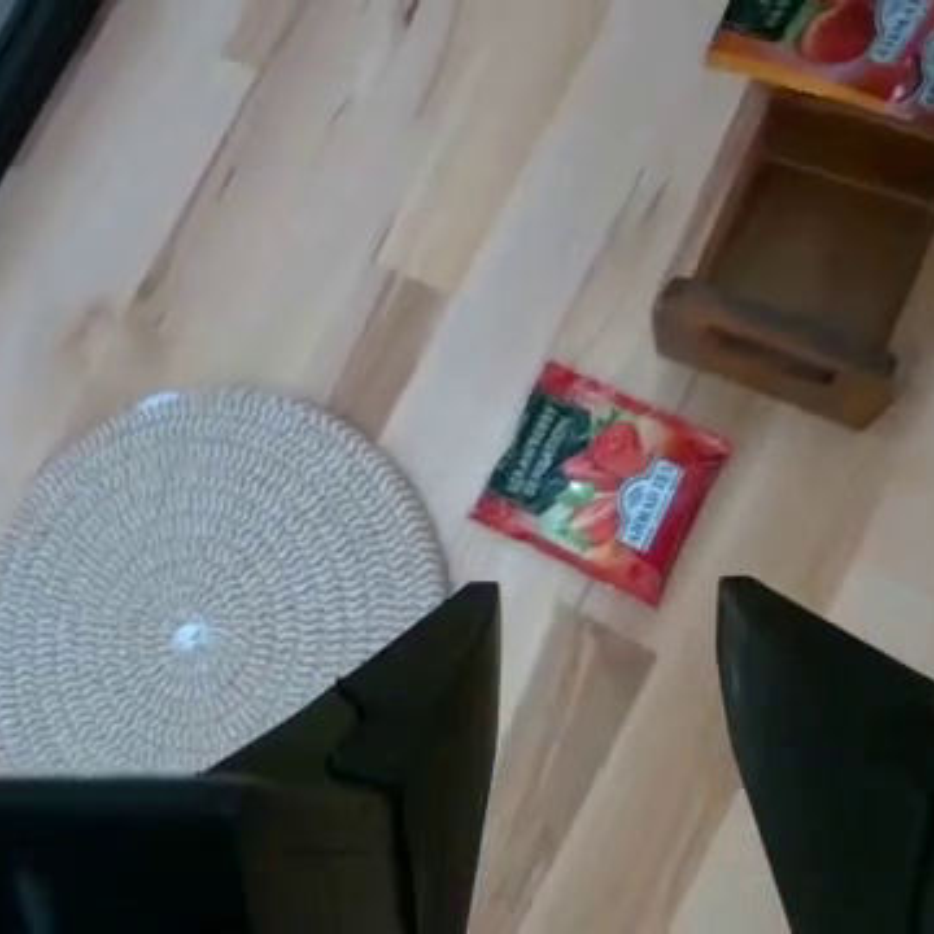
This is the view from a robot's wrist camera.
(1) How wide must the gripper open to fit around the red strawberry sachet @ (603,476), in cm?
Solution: Somewhere near 7.2 centimetres.
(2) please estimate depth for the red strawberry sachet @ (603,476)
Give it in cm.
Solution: Close to 30.2 centimetres.
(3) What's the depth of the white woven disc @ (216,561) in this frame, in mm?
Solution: That's 322 millimetres.
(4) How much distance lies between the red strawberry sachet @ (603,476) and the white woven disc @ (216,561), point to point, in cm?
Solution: 15.2 centimetres or so.
